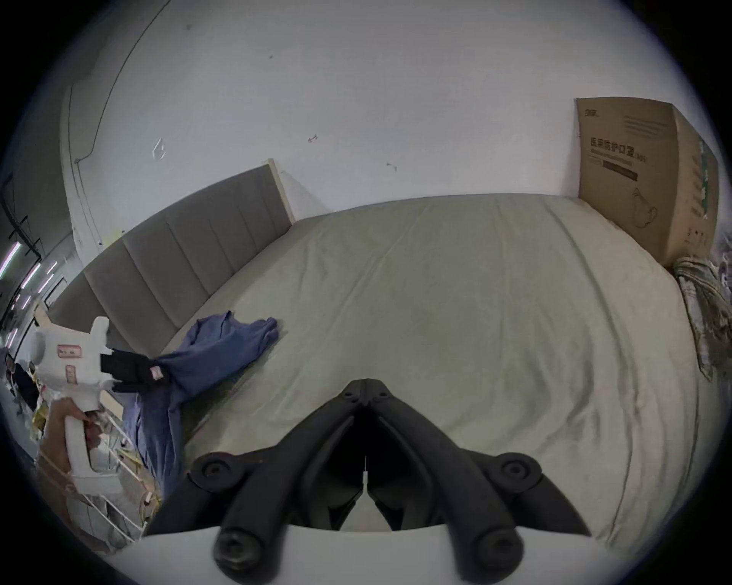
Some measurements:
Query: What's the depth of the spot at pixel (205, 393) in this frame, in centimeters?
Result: ~30.0 centimeters.
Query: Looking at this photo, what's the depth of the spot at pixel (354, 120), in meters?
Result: ~0.747 meters.
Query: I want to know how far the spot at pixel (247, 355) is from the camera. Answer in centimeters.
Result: ~33.4 centimeters.
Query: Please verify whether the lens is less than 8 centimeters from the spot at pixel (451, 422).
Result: No.
